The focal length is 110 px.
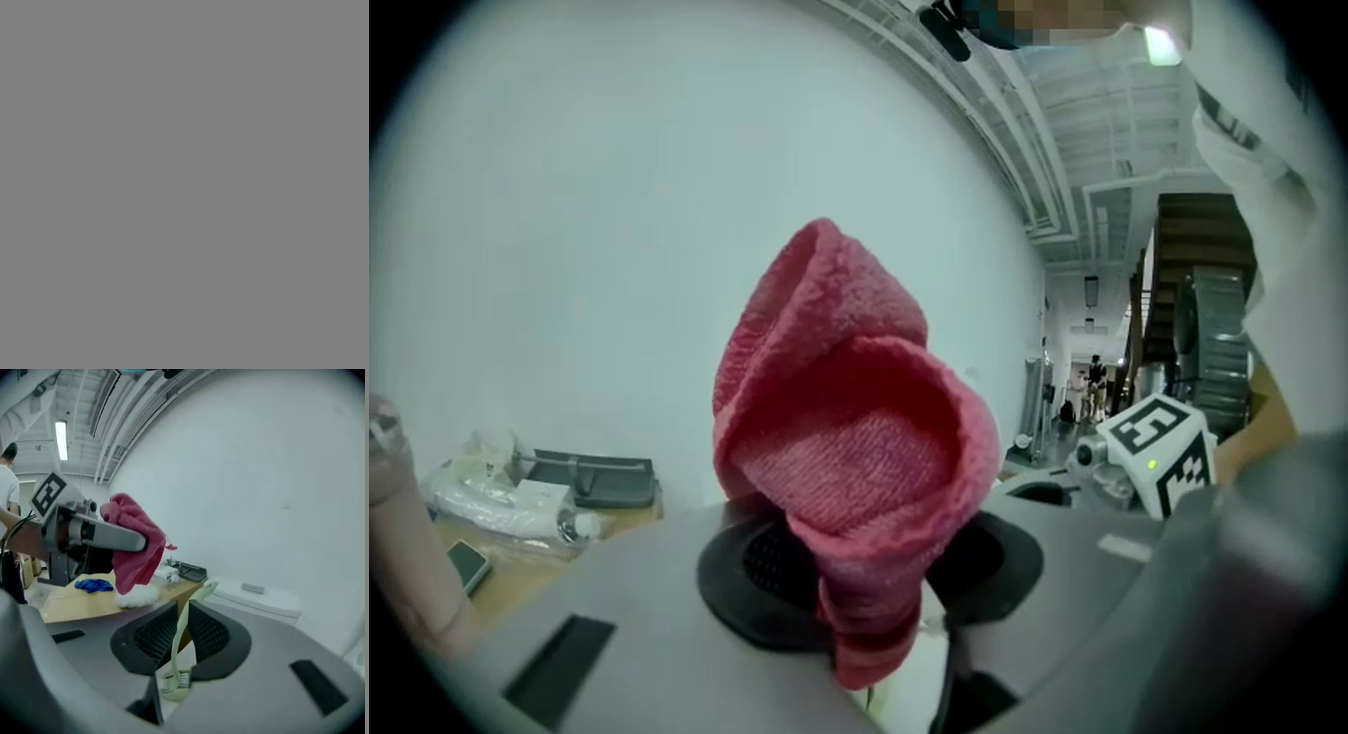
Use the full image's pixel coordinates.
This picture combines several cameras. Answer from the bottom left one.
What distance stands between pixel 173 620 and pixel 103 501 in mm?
4363

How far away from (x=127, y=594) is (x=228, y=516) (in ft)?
2.018

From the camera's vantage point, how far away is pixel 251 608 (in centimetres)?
29.8

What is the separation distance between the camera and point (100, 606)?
33.6 cm

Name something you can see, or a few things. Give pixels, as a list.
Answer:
- pale green toilet brush (183, 614)

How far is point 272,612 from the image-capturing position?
0.251 meters

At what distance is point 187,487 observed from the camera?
2.382ft

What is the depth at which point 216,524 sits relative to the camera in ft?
1.997

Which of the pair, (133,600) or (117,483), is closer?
(133,600)

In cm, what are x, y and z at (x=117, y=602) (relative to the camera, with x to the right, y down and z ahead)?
(-24.8, 19.6, 35.1)

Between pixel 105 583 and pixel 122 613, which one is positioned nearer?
pixel 122 613

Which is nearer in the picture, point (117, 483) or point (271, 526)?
point (271, 526)

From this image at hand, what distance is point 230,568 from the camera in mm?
567

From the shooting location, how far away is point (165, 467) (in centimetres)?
88.5

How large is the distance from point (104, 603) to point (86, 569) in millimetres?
319

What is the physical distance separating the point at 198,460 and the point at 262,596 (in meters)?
0.895

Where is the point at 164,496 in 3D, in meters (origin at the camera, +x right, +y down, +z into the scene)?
(-0.167, -0.504, 0.919)

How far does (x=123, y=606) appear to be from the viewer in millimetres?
347
